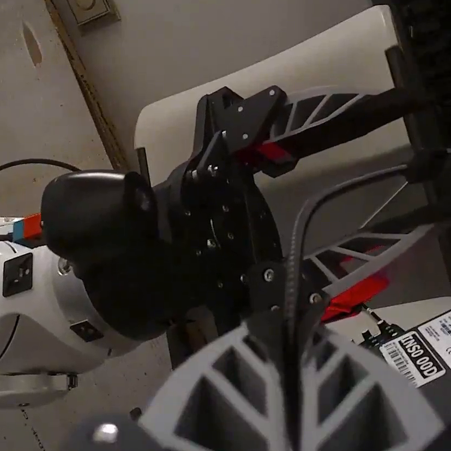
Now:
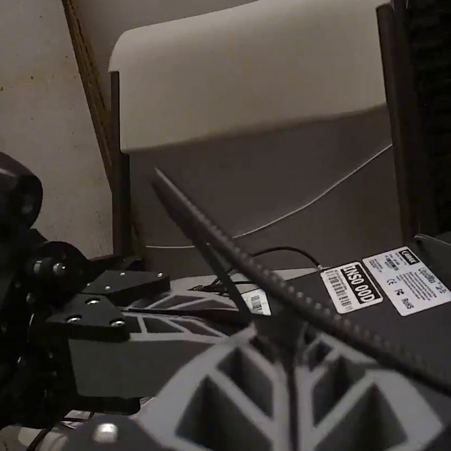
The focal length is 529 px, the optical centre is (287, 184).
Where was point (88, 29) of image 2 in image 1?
[109, 110]
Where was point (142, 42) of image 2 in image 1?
[162, 115]
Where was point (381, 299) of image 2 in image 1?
[443, 371]
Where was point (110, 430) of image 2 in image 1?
on the gripper
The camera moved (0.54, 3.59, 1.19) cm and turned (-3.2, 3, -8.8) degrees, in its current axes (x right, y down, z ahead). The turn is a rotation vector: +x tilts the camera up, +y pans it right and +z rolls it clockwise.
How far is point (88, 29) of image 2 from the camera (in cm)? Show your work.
Same point in image 1: (109, 110)
Lens distortion: small
Corrected for the turn = (109, 110) rotated by (3.2, -3, 8.8) degrees = (92, 49)
Parallax in y = 49 - 29 = 20 px
Pixels from centre = 49 - 184 = -135 px
Depth = (focal length × move down - pixels from centre × move ahead) / parallax = (529 × 3.59 - (-135) × 1.19) / 20 = (1899.11 - (-160.65)) / 20 = 2059.76 / 20 = 103.0 cm
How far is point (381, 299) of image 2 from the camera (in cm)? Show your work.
Same point in image 1: (443, 371)
Lens distortion: too large to triangulate
Estimated depth ≈ 28.4 cm
